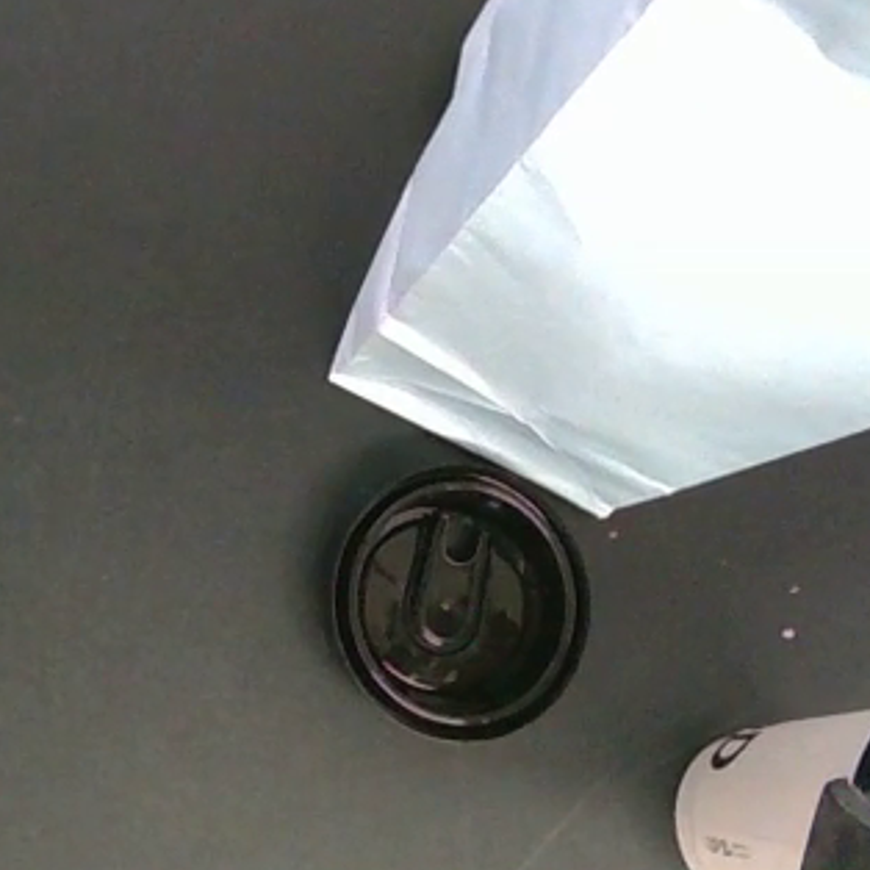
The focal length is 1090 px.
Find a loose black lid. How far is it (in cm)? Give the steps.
Location: (461, 602)
Endpoints: (365, 509), (555, 699)
Apparent size = sqrt((555 - 365)**2 + (699 - 509)**2) = 269 px
Physical size ~ 8.9 cm
Distance = focal length * physical size / apparent size = 1090 * 8.9 / 269 = 36.1 cm
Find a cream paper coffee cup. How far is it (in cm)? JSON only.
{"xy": [766, 813], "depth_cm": 32.2}
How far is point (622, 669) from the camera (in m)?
0.39
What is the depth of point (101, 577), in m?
0.35
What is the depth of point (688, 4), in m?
0.17
